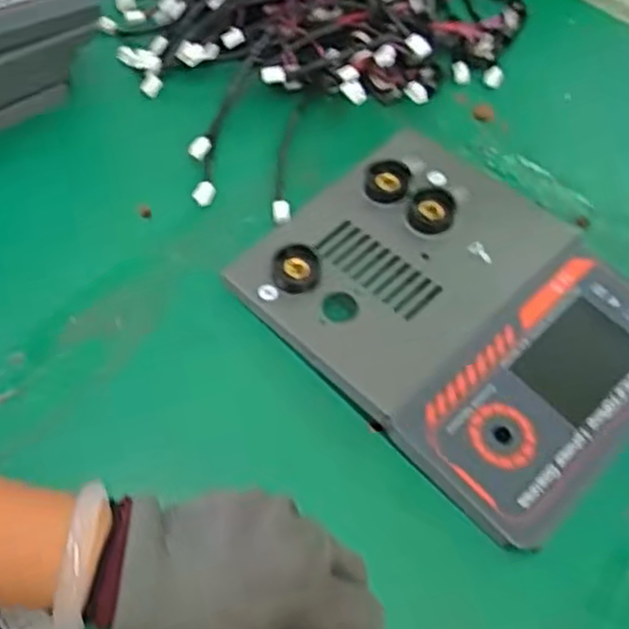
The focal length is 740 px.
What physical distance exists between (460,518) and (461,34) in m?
0.362

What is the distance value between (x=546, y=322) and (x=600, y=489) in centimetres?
9.5

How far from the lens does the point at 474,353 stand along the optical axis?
438mm

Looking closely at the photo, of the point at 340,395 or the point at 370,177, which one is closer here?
the point at 340,395

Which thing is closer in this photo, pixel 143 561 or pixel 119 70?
pixel 143 561

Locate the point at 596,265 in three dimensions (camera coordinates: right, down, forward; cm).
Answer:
(16.9, -3.1, 48.0)

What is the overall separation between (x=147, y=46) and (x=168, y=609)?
0.429 meters

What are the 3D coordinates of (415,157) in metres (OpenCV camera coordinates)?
(0.067, -0.108, 0.514)

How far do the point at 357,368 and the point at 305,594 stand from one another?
16.2 cm

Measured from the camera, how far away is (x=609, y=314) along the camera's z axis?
0.466m

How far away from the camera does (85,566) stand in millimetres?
301

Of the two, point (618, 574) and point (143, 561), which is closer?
point (143, 561)

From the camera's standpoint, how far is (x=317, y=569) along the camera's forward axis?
1.002 ft

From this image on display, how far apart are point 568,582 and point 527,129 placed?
0.315 m

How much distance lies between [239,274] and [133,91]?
19.0 cm

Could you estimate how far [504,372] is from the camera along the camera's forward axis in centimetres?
43.8

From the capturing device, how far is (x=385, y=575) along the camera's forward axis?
0.404 m

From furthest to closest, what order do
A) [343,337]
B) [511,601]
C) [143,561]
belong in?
1. [343,337]
2. [511,601]
3. [143,561]

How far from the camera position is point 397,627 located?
390mm

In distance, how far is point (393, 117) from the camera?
0.542 metres

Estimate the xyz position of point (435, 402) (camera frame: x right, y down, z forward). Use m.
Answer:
(0.065, 0.048, 0.425)

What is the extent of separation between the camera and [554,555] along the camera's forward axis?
41.4cm

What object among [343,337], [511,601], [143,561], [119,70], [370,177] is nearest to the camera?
[143,561]
